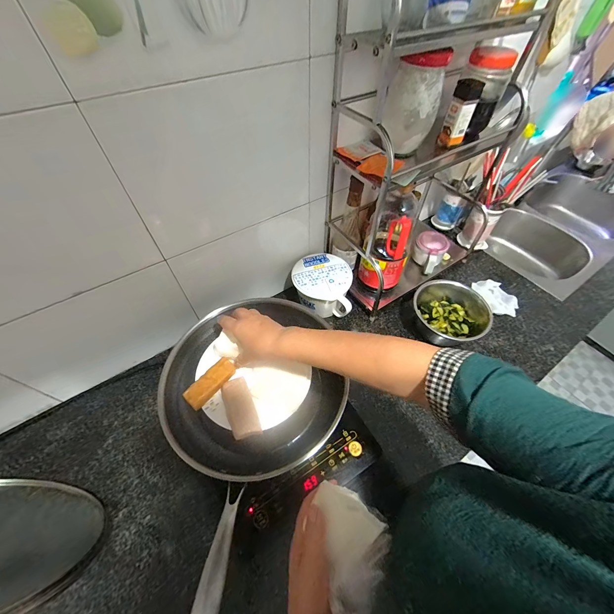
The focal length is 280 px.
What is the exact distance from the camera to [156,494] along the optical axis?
511 millimetres

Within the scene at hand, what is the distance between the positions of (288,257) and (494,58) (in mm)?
593

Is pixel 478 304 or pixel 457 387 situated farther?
pixel 478 304

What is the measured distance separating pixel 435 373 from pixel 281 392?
26.9cm

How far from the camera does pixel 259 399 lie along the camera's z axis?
1.535 ft

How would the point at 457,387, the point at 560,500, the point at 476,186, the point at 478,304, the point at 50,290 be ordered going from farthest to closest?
the point at 476,186 → the point at 478,304 → the point at 50,290 → the point at 457,387 → the point at 560,500

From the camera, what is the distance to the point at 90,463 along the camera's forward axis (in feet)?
1.765

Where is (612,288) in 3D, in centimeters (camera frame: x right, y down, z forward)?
(87.8, -5.2, 79.2)

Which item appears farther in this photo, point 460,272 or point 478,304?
point 460,272

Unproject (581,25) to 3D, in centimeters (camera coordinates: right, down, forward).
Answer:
(73.9, -75.6, 74.1)

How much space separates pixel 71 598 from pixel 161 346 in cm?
43.9

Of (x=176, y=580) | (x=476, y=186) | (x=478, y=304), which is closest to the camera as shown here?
(x=176, y=580)

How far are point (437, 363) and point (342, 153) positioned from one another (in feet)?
1.502

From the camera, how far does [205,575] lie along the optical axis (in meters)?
0.324

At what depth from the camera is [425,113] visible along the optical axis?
500mm

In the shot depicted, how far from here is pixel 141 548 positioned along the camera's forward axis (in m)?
0.467

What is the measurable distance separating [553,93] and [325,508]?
1.512 metres

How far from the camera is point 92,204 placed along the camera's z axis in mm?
621

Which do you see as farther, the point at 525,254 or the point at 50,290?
the point at 525,254

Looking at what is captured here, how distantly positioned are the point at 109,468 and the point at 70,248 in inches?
18.58

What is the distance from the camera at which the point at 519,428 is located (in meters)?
0.225

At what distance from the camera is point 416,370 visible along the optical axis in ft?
1.025

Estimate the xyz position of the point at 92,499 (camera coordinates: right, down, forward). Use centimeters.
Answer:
(-39.0, 35.0, 50.0)
